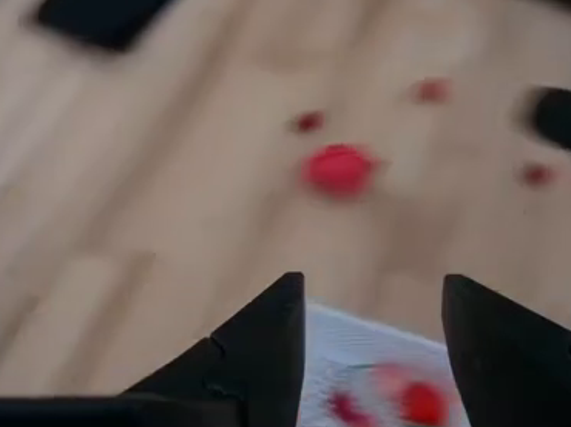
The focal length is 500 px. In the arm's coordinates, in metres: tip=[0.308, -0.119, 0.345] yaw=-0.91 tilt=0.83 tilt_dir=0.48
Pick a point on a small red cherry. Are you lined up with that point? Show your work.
Small red cherry: at (337, 165)
Where the gripper would land if lowered vertically: (263, 422)
Offset right in the image ≈ 0.053 m
Offset up in the image ≈ 0.222 m
Image right, in the arm's axes = (cos(yaw), sin(yaw)) = (cos(-0.91), sin(-0.91)) = (0.614, -0.790)
Image up, in the arm's axes = (-sin(yaw), cos(yaw)) = (0.790, 0.614)
Move = offset right × image right + offset up × image up = 0.053 × (0.614, -0.790) + 0.222 × (0.790, 0.614) = (0.208, 0.094) m
New position = tip + move = (0.308, -0.119) + (0.208, 0.094) = (0.516, -0.025) m
Distance to move = √(0.208² + 0.094²) = 0.228 m
Lined up (within 0.02 m)? 0.228 ≥ 0.02, so no
